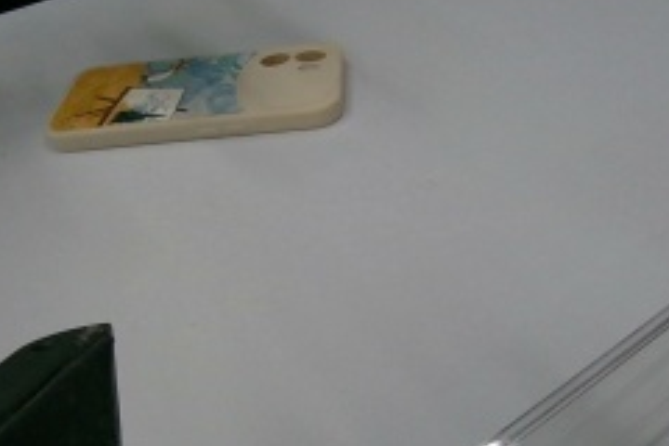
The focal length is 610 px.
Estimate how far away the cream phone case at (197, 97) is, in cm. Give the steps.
Actual span ≈ 16.9 cm
Opposite edges: (54, 112), (342, 82)
Apparent span = √((342 - 54)² + (112 - 82)²) = 290 px
Depth = focal length · actual span / apparent span = 610 · 16.9 / 290 = 35.5 cm
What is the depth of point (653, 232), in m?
0.239
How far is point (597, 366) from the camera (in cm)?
20.0
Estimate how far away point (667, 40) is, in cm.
33.1
